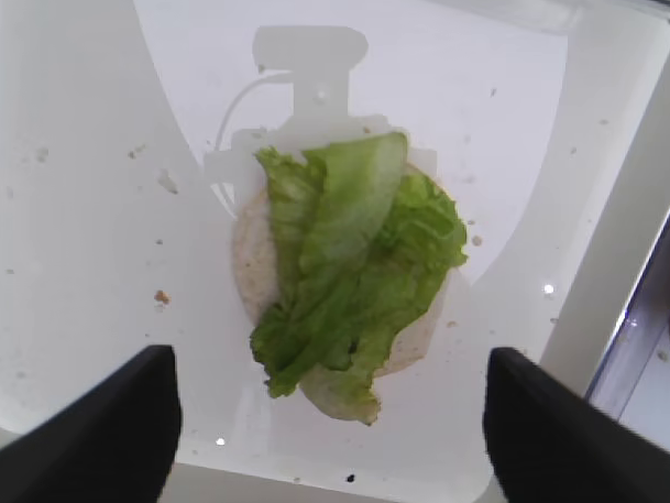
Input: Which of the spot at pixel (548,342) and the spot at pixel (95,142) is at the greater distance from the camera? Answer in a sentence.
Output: Ranking the spot at pixel (548,342) and the spot at pixel (95,142) by depth, the farther comes out as the spot at pixel (548,342).
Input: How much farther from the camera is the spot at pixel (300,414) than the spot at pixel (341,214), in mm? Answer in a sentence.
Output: Along the viewing axis, the spot at pixel (300,414) lies beyond the spot at pixel (341,214) by 69mm.
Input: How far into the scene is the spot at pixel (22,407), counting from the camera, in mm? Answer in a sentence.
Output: In camera coordinates, the spot at pixel (22,407) has a depth of 235mm.
